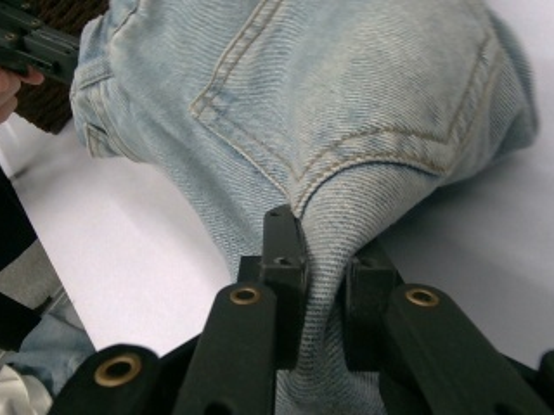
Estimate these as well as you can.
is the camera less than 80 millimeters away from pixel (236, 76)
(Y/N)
N.

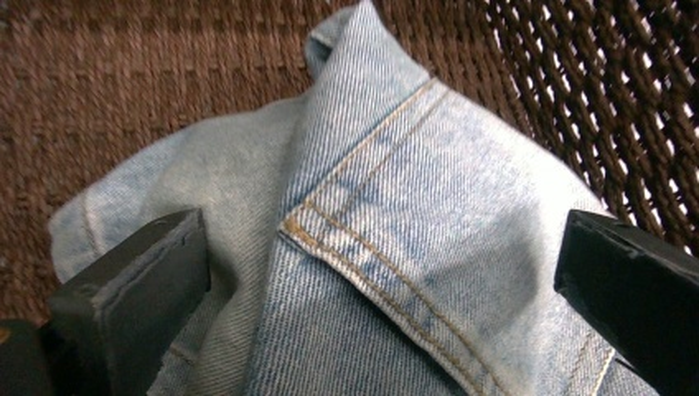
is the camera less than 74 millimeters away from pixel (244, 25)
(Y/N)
N.

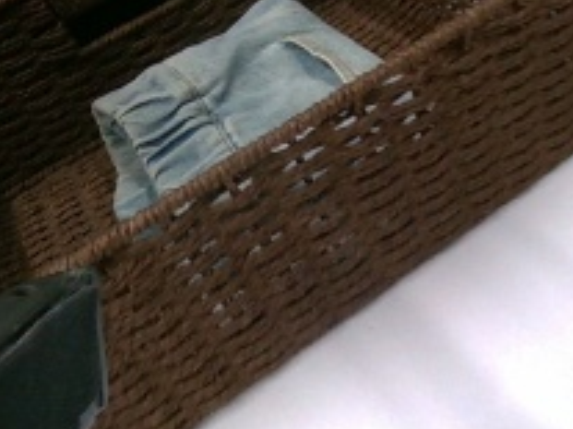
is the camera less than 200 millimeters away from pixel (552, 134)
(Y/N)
N.

